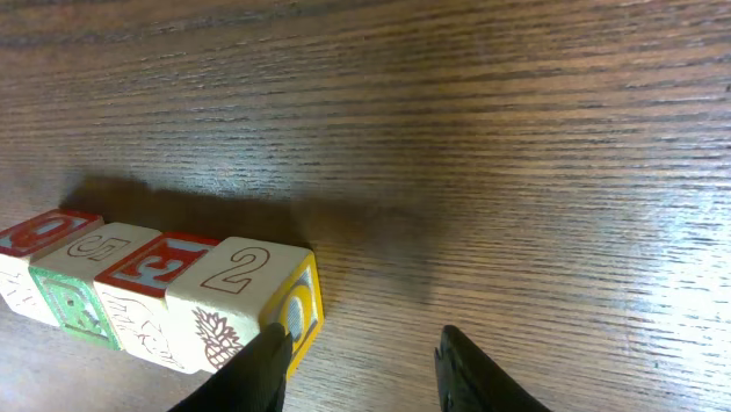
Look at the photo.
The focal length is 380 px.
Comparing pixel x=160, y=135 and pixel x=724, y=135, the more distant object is pixel x=160, y=135.
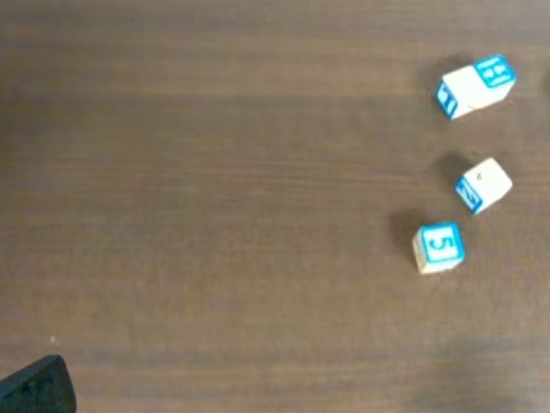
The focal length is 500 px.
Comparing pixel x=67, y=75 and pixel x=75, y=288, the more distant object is pixel x=67, y=75.
